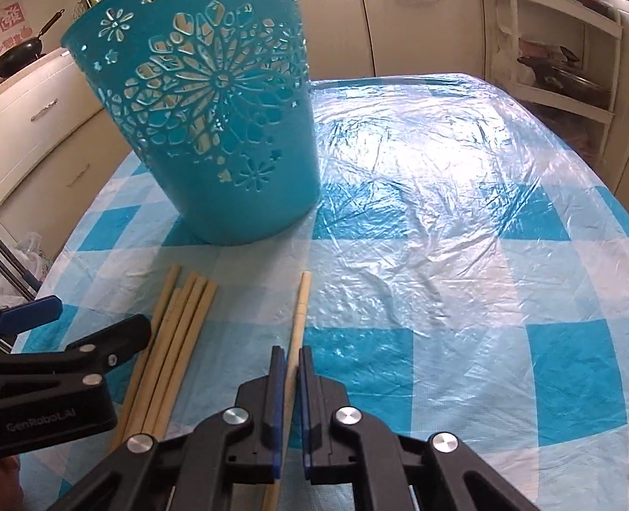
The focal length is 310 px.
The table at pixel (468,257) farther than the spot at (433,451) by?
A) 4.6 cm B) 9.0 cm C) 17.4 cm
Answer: B) 9.0 cm
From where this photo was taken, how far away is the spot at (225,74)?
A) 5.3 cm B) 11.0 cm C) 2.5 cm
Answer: B) 11.0 cm
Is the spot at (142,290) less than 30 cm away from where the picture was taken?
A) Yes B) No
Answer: A) Yes
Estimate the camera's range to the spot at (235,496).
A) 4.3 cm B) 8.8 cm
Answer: B) 8.8 cm
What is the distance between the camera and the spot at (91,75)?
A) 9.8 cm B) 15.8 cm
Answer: A) 9.8 cm
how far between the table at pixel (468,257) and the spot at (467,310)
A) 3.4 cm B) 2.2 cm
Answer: A) 3.4 cm
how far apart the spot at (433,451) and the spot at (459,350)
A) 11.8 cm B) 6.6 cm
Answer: B) 6.6 cm
